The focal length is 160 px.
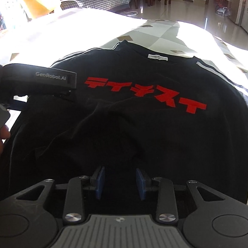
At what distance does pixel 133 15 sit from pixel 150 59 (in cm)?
164.8

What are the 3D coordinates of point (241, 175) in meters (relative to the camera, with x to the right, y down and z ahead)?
(0.164, 0.068, 0.168)

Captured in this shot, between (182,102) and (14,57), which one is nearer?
(182,102)

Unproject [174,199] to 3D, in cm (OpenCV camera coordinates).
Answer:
(2.5, 3.7, 6.9)

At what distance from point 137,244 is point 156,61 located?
32.9 centimetres

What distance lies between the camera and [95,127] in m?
0.224

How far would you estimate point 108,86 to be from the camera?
276 millimetres

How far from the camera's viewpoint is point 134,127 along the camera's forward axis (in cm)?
22.0

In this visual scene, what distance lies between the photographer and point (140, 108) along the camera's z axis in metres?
0.239

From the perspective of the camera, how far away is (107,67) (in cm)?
31.1

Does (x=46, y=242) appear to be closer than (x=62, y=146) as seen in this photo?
Yes

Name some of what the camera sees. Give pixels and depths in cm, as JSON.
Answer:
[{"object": "black T-shirt", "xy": [140, 122], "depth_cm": 22.3}]

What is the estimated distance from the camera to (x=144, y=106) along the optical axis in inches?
9.52

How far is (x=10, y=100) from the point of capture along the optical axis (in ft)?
0.493

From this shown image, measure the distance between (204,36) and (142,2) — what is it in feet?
6.747

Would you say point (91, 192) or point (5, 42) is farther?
point (5, 42)

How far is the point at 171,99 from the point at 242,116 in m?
0.134

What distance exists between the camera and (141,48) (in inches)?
13.04
